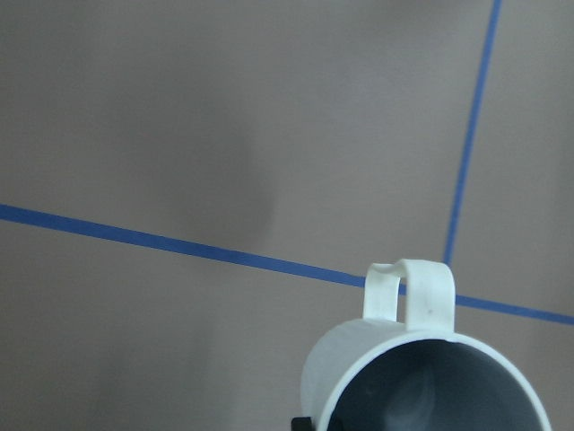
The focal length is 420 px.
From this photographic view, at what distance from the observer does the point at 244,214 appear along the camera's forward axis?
331mm

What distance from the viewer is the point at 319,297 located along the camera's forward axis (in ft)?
1.17

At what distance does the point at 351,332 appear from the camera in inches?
7.59

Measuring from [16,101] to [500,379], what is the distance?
0.32 metres

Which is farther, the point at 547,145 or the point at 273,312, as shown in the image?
the point at 547,145

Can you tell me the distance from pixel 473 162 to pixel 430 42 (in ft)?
0.39

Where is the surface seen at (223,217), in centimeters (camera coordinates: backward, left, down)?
(-32.6, 5.0, 0.0)

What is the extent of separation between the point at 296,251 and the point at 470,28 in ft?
0.88

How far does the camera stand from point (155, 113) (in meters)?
0.30

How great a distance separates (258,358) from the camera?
34.2 centimetres

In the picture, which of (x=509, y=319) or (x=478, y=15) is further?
(x=509, y=319)

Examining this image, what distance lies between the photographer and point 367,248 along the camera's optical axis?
14.53 inches

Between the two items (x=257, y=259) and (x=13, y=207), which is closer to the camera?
(x=13, y=207)

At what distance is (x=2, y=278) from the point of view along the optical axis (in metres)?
0.28

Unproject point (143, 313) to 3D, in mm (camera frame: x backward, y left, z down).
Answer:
(-310, 107, 72)

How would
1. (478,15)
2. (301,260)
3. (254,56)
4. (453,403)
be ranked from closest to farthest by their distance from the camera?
1. (453,403)
2. (254,56)
3. (301,260)
4. (478,15)

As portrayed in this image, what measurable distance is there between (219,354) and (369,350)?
205 millimetres

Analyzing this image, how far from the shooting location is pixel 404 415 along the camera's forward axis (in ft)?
0.66

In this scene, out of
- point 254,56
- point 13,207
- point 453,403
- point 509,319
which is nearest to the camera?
point 453,403

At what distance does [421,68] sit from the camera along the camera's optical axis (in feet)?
1.23

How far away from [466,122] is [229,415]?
0.34 meters

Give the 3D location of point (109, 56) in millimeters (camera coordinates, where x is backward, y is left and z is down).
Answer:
(-293, 125, -113)

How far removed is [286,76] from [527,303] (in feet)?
1.11
